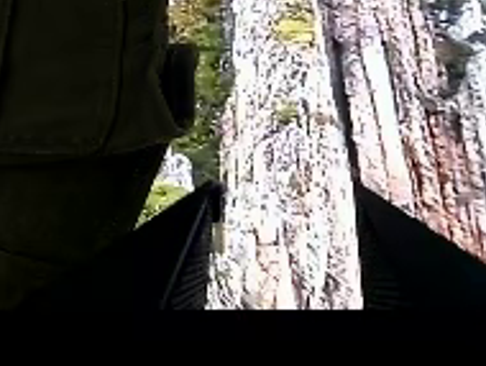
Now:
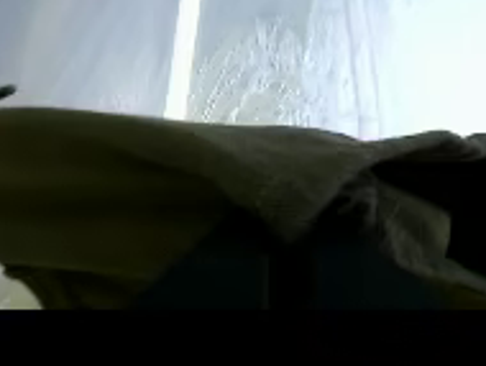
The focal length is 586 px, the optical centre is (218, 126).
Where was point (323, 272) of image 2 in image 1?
on the gripper
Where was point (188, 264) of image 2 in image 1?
on the gripper
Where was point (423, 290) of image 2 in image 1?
on the gripper
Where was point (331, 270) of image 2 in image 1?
on the gripper
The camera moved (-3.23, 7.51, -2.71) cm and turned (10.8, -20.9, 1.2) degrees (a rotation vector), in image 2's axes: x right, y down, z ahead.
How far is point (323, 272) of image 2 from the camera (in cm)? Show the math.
Match in image 1: it moves with the camera, so can't triangulate
Depth ~ 11.4 cm
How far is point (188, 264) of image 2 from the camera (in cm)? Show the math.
Match in image 1: it moves with the camera, so can't triangulate
Depth ~ 11.4 cm
